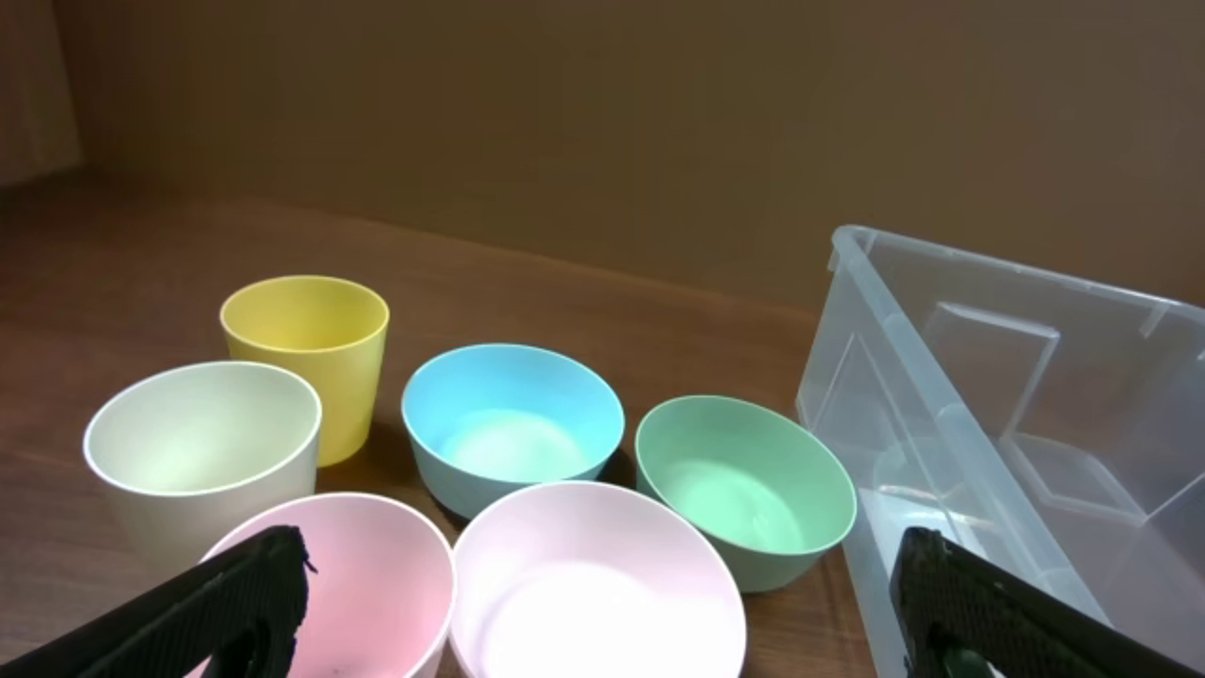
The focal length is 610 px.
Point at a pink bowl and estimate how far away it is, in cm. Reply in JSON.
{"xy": [599, 599], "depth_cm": 28.0}
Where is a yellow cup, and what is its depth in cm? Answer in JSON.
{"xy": [304, 321], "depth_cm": 33.4}
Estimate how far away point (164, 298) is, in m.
0.44
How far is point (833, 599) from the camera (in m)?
0.32
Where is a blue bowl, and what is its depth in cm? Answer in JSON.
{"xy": [513, 413], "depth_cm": 38.8}
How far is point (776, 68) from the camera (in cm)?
52.5
